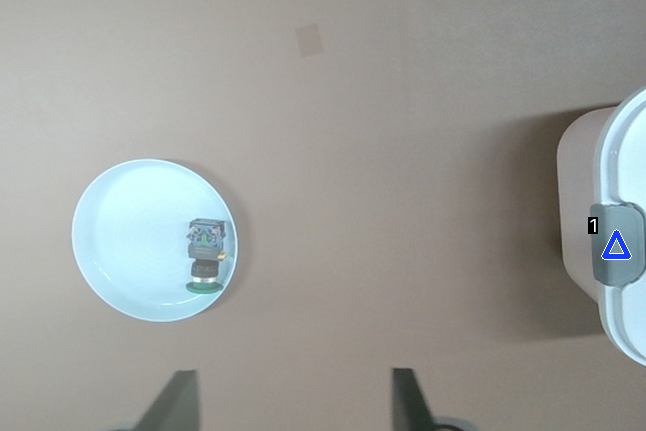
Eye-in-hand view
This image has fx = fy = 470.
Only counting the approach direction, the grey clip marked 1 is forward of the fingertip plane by 19.7 cm.
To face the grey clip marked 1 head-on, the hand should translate 23.6 cm to the right and 2.1 cm up.
